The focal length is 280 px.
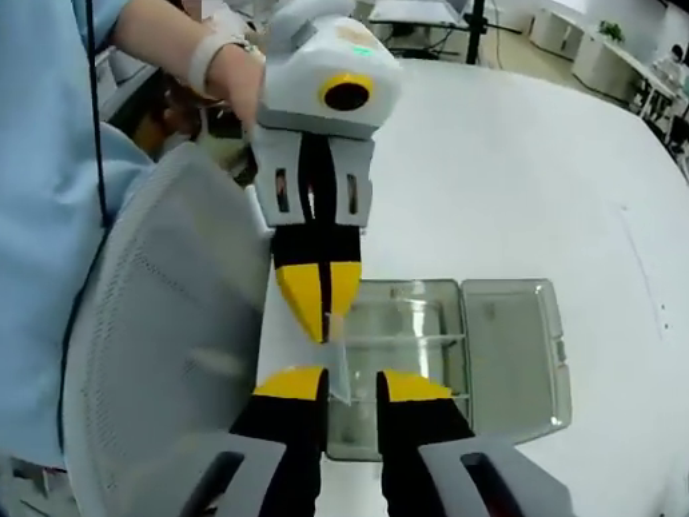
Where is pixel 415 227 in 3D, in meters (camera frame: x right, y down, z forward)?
(0.086, -0.037, 0.332)

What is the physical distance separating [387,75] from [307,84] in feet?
0.128

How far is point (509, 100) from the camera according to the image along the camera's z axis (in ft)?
1.560

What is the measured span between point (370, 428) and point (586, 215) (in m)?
0.428

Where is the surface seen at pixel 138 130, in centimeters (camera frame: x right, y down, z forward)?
(-117.3, -70.1, 115.9)

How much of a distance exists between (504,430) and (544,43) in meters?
4.915

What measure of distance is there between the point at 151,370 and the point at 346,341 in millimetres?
201

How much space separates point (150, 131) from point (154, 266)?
164.7 cm

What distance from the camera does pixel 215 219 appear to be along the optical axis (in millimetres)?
281

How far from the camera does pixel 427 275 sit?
30.0 cm

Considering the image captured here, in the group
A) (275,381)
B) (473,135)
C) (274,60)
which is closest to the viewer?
(275,381)

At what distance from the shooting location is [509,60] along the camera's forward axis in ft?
7.136

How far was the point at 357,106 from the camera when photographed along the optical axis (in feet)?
0.429

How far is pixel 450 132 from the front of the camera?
41.7 cm

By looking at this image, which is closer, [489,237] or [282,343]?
[282,343]

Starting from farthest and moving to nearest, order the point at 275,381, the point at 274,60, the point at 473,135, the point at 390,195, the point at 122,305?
the point at 473,135
the point at 390,195
the point at 122,305
the point at 274,60
the point at 275,381

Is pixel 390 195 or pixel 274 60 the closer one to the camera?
pixel 274 60

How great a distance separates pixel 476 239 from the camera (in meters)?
0.317

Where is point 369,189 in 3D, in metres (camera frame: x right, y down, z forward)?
(0.016, -0.044, 0.176)

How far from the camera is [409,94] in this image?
48.4 centimetres

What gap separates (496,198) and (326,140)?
0.928ft

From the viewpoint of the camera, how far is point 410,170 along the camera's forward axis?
379 millimetres

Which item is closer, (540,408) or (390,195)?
(540,408)
